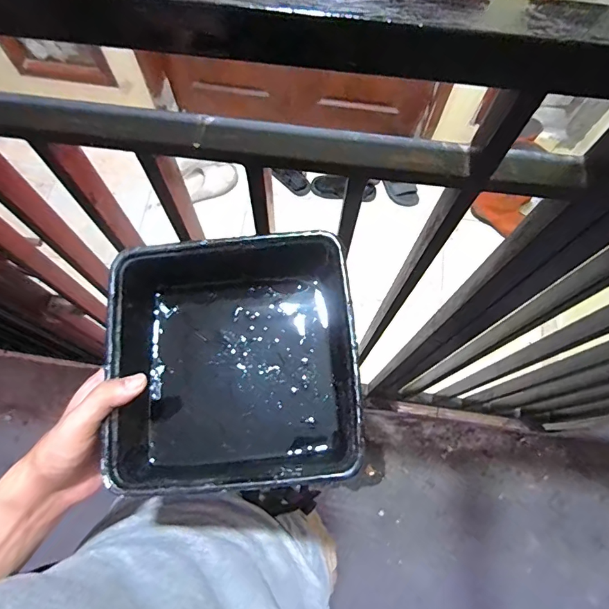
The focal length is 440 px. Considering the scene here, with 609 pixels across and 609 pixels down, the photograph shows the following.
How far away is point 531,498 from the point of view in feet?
5.013

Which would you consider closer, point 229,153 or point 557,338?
point 229,153

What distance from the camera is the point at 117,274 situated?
36.4cm

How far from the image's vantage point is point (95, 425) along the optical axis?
33.1 centimetres

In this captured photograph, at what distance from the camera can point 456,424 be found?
5.196 feet

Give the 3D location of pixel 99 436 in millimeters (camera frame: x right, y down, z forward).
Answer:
(-156, 101, 333)

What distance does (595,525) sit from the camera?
1536 mm

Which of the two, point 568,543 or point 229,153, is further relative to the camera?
point 568,543

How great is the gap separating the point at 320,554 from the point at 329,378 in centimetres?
30.9

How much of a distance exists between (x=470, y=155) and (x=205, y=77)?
1622 mm

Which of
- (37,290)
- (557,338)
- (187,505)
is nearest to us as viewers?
(187,505)

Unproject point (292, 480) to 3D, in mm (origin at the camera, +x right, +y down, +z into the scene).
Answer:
(-9, 128, 316)

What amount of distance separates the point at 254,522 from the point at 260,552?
0.053 metres

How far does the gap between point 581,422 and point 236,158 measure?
1.416m

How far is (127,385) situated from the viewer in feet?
1.098

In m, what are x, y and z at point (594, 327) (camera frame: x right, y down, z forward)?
(0.441, 0.036, 0.664)

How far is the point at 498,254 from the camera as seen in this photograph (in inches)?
20.80

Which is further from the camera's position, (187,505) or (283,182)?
(283,182)

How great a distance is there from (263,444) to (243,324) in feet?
0.364

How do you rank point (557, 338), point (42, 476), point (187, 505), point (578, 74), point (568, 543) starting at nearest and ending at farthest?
point (578, 74) → point (42, 476) → point (187, 505) → point (557, 338) → point (568, 543)

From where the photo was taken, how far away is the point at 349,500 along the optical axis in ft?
5.003

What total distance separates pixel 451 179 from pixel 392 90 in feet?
4.675

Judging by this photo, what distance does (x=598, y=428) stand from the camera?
1346 millimetres
